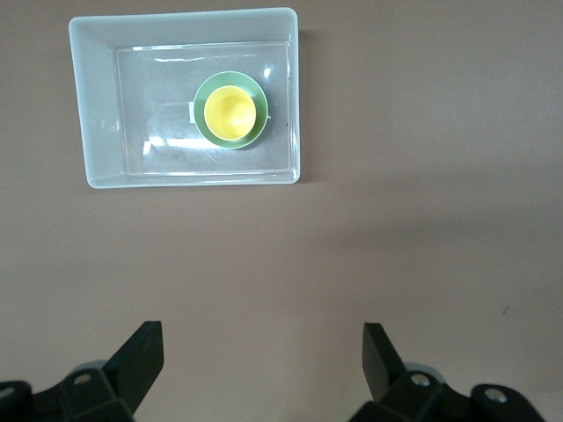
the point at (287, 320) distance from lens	64.5 cm
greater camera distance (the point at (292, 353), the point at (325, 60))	the point at (292, 353)
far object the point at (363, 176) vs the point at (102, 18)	the point at (363, 176)
